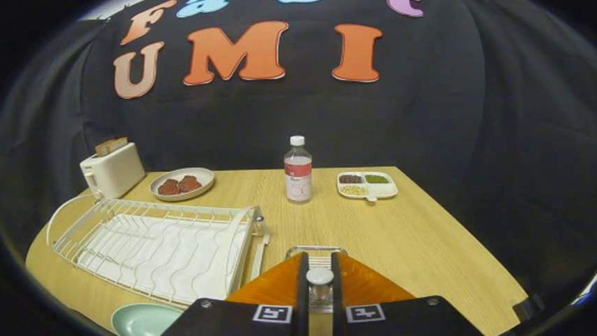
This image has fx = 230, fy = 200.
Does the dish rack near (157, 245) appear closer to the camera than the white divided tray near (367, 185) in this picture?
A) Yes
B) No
A)
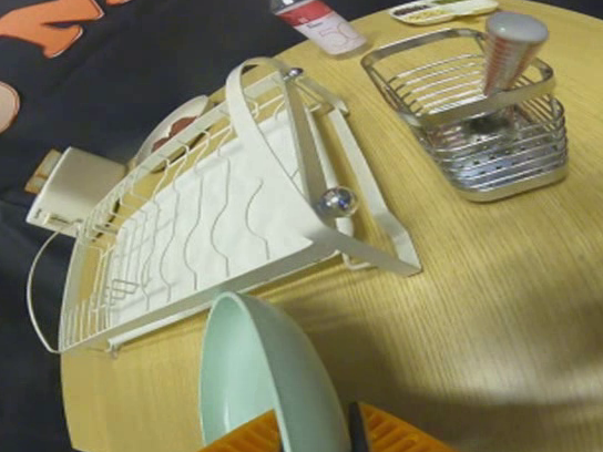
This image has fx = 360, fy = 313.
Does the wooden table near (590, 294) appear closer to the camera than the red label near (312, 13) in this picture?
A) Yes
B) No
A)
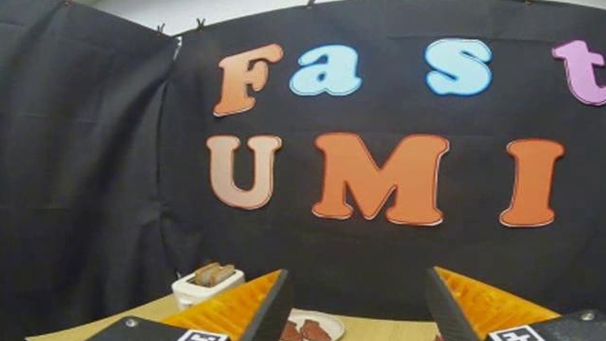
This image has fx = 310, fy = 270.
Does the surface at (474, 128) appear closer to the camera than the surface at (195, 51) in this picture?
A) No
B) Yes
B)
